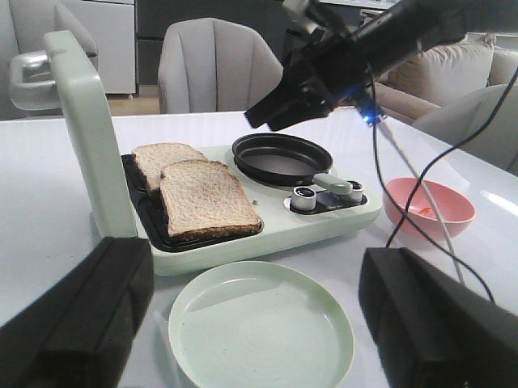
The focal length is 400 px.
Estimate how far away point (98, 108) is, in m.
0.306
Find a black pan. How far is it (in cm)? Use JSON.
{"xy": [278, 159], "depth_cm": 67.1}
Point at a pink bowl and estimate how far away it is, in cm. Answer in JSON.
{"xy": [456, 208], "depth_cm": 62.6}
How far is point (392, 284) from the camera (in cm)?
9.1
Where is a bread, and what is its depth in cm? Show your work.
Pixel: (207, 205)
Opposite edges: (163, 202), (245, 195)
Size in pixels = √((245 − 163)² + (202 − 195)²) = 82 px
Real size ≈ 10.2 cm
Distance from the camera = focal length × real size / size in pixels = 400 × 10.2 / 82 = 49.8 cm
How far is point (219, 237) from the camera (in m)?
0.453
